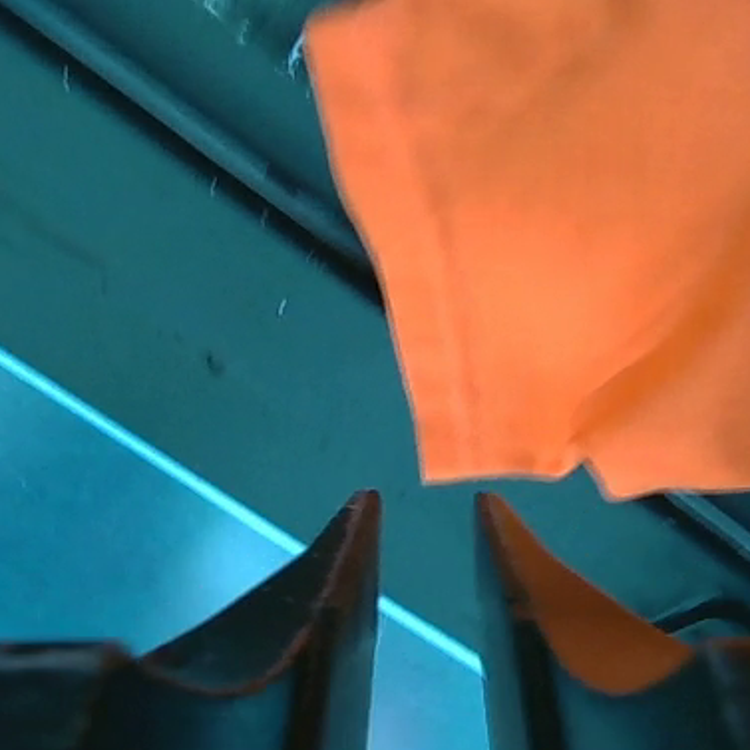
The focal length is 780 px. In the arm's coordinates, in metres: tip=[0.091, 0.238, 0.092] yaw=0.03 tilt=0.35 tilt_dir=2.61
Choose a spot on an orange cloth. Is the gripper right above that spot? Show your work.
Orange cloth: at (701, 189)
Going straight down, the gripper lands at: (518, 289)
Error right in the picture ≈ 0.041 m
Error up in the picture ≈ 0.035 m
Picture right, in the arm's axes = (cos(yaw), sin(yaw)) = (cos(0.03), sin(0.03)) = (1.000, 0.030)
Picture up, in the arm's axes = (-sin(yaw), cos(yaw)) = (-0.030, 1.000)
Move = error right × picture right + error up × picture up = 0.041 × (1.000, 0.030) + 0.035 × (-0.030, 1.000) = (0.040, 0.036) m
Goal = tip + move = (0.091, 0.238) + (0.040, 0.036) = (0.131, 0.274) m
Distance to move = √(0.040² + 0.036²) = 0.054 m
Lined up (within 0.02 m)? 0.054 ≥ 0.02, so no
